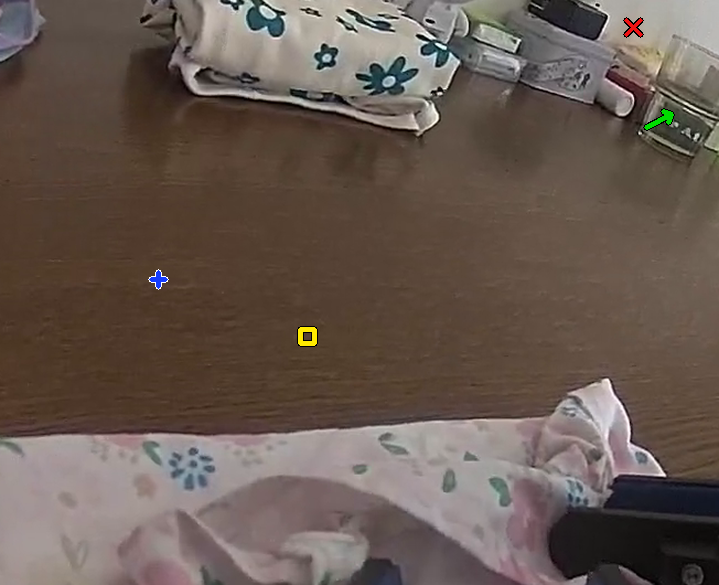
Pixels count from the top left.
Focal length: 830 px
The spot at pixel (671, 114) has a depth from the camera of 28.9 inches.
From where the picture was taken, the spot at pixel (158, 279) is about 10.1 inches away.
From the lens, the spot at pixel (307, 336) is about 10.0 inches away.
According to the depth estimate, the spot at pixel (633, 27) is 34.5 inches from the camera.
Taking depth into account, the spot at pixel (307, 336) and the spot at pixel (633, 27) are 30.4 inches apart.
